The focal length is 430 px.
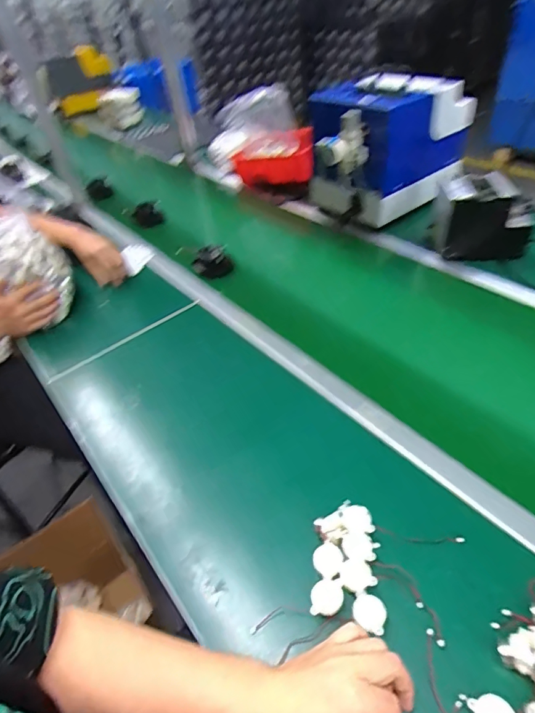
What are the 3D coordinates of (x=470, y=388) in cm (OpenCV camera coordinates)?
(44.8, 7.0, 93.9)

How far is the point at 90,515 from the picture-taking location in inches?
40.26

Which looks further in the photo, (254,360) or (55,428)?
(55,428)

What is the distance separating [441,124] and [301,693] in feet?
3.609

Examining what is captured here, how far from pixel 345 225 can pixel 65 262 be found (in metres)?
0.690

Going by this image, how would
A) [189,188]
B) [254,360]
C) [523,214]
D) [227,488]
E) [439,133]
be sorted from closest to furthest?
[227,488], [254,360], [523,214], [439,133], [189,188]

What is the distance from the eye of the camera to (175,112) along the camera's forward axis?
1.496 meters

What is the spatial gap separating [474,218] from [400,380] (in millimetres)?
375

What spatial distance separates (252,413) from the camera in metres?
0.677

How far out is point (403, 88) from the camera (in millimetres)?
952

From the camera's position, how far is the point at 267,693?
383 millimetres

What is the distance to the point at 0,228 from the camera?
80.5cm

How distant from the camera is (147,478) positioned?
2.028 feet

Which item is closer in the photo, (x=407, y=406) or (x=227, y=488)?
(x=227, y=488)

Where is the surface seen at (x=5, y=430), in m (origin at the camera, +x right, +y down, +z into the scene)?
(-0.574, 0.161, 0.934)

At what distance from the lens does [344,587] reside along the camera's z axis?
470 mm

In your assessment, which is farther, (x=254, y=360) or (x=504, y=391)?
(x=504, y=391)

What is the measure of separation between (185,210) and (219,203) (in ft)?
0.369

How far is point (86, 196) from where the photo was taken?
138.5 centimetres

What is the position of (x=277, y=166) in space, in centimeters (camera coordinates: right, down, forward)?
(2.8, -56.4, 126.4)

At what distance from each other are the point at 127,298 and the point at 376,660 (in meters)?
0.832

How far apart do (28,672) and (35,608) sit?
0.143 ft

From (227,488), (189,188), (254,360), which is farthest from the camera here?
(189,188)
